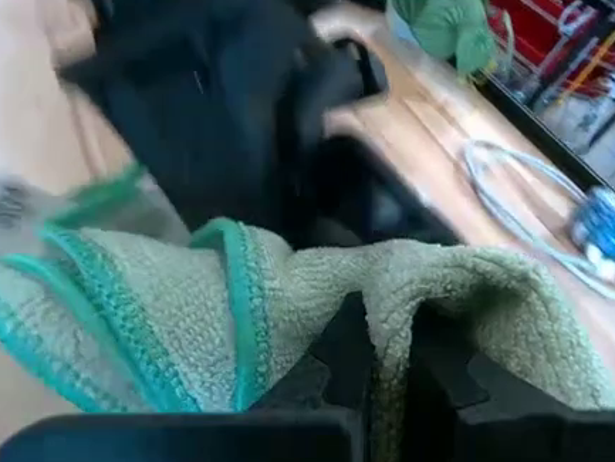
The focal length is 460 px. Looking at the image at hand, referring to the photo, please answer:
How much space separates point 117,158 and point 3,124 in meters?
0.042

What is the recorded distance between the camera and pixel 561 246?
0.339 metres

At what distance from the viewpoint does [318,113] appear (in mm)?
142

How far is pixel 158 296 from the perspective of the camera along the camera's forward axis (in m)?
0.102

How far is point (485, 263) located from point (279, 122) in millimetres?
71

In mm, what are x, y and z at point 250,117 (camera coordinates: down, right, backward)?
(-28, -14, -114)

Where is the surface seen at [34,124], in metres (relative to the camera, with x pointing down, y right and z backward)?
(-0.043, -0.110, -0.192)

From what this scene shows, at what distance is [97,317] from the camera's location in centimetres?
10.4

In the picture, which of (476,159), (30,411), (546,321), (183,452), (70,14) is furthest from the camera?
(476,159)

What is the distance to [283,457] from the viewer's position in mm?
33

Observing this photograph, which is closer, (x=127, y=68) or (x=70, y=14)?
(x=127, y=68)

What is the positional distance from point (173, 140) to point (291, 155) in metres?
0.032

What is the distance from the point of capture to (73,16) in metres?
0.263

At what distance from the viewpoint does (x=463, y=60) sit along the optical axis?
492mm

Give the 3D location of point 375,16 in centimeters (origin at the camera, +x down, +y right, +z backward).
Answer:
(-26.6, 8.6, -56.2)

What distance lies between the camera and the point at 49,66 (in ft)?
0.732

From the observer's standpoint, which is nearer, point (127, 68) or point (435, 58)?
point (127, 68)

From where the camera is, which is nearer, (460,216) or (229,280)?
(229,280)

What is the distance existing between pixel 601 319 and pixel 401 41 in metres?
0.388

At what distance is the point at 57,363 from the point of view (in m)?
0.104

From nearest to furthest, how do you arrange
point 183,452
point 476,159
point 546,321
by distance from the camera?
point 183,452 → point 546,321 → point 476,159
